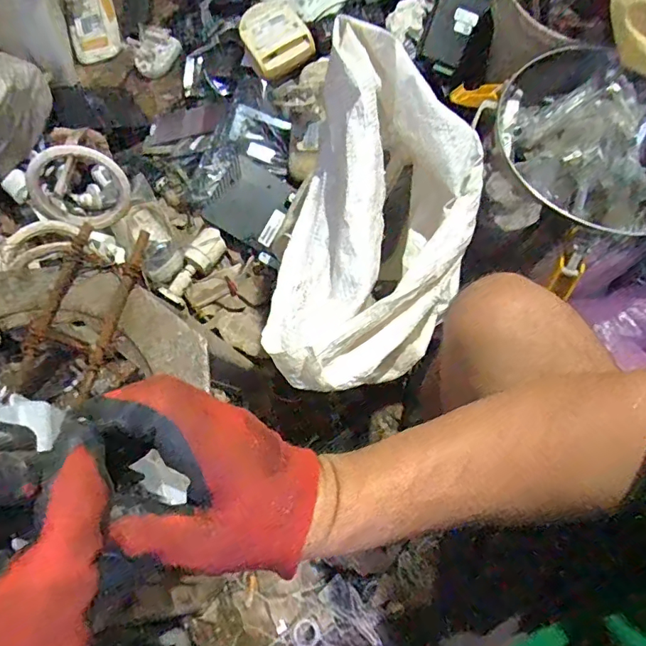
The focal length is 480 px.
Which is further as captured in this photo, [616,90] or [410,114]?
[616,90]

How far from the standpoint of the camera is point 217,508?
23.8 centimetres

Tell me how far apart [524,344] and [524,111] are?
0.41 metres

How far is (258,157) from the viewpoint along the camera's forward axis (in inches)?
38.69

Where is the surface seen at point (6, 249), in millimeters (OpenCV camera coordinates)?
(-503, -117, 752)

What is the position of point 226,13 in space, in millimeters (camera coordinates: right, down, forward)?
(-221, -709, 1088)

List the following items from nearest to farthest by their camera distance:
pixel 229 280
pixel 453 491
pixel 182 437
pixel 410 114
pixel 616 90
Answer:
1. pixel 182 437
2. pixel 453 491
3. pixel 410 114
4. pixel 616 90
5. pixel 229 280

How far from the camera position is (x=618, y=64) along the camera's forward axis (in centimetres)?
62.3

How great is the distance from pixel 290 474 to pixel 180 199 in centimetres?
86.3

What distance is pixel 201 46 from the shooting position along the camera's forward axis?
1.08m

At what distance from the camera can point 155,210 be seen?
994 mm

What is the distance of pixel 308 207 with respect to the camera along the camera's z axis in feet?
1.95

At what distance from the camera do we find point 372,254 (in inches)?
19.56

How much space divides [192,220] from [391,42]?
58.8cm

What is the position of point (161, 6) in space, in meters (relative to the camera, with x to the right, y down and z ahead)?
(-0.400, -0.784, 1.177)

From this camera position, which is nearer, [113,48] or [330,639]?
[330,639]

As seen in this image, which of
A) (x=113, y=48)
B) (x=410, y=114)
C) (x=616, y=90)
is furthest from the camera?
(x=113, y=48)

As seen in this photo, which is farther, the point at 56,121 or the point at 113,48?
the point at 113,48

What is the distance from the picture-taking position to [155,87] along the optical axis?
3.640 feet

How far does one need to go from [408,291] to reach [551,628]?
29.7cm

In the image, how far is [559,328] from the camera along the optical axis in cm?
38.4

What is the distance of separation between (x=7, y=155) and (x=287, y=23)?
0.61 meters

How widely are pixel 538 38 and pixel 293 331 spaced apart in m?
0.60
